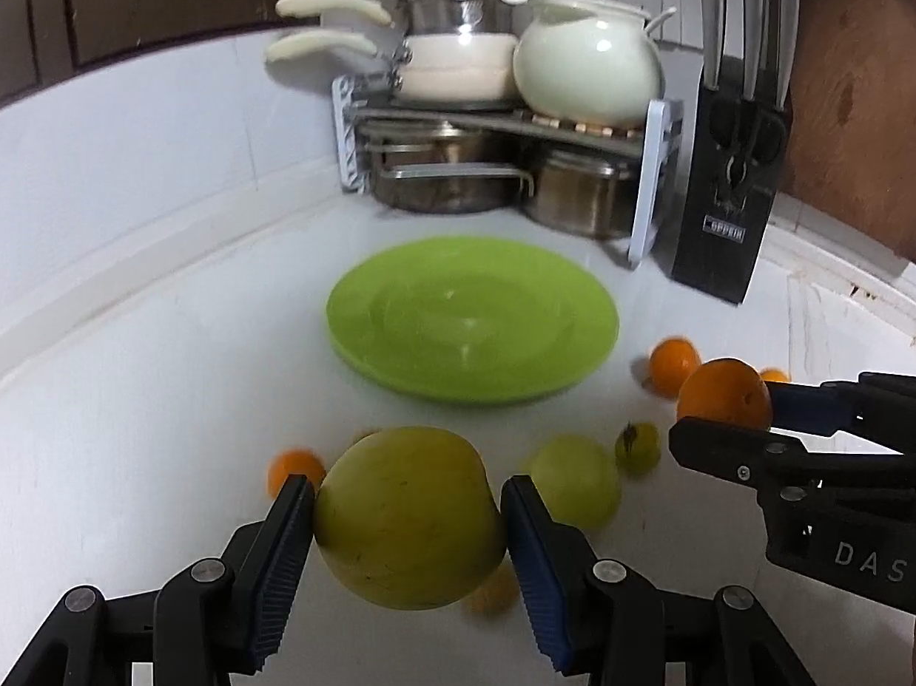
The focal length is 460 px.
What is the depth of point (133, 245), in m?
0.413
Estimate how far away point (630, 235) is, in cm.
46.1
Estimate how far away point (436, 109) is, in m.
0.439
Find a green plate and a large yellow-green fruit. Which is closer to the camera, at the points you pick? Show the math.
Green plate: at (443, 318), depth ≈ 34.6 cm
Large yellow-green fruit: at (406, 515), depth ≈ 9.4 cm
Depths: 9.4 < 34.6
Answer: large yellow-green fruit
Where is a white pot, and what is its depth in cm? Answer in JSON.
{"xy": [587, 58], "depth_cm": 30.8}
